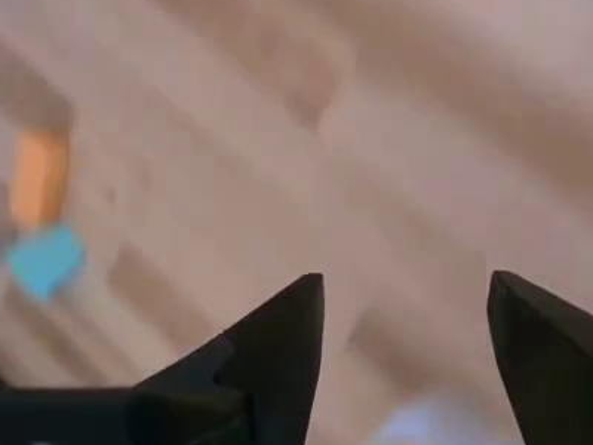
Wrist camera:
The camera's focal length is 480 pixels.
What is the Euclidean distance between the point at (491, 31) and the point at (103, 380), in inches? It comes to 13.4 inches.
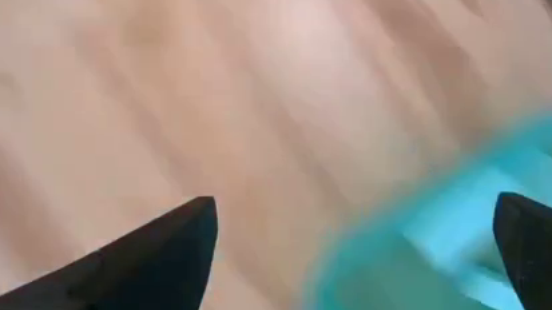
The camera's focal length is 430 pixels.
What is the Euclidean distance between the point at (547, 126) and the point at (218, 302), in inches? It comes to 8.8 inches.
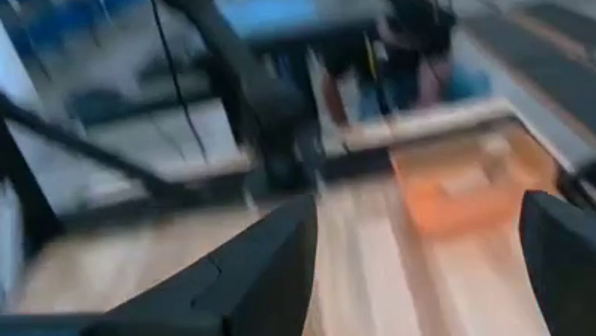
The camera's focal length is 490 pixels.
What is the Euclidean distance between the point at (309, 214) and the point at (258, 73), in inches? It comes to 24.4 inches.
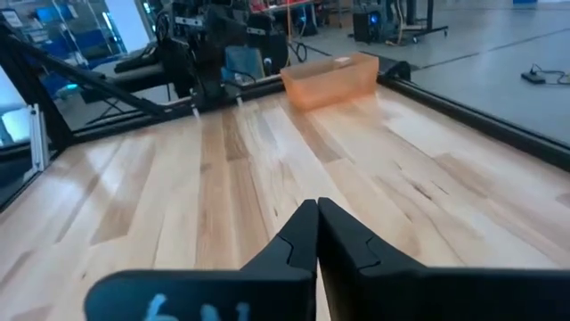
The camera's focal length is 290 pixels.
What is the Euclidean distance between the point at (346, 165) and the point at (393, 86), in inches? It comes to 11.9 inches.
